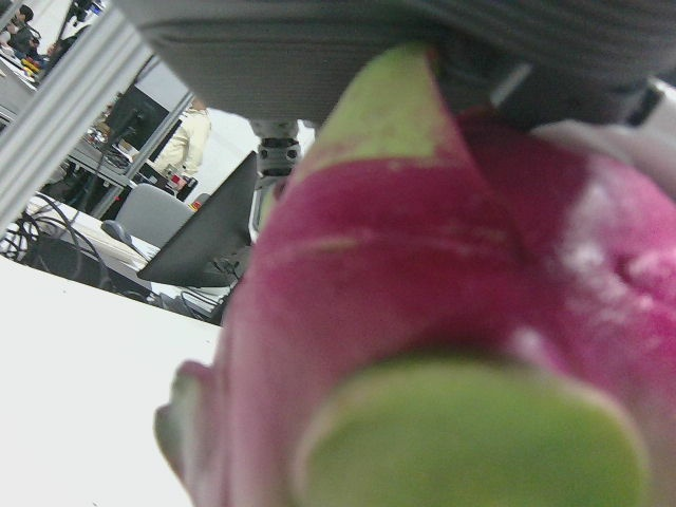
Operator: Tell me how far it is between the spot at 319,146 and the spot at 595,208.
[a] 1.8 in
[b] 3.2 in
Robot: [a] 1.8 in
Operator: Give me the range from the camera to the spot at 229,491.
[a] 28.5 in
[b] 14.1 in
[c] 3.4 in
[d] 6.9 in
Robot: [c] 3.4 in
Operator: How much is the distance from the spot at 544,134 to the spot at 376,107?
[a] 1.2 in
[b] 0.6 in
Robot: [a] 1.2 in
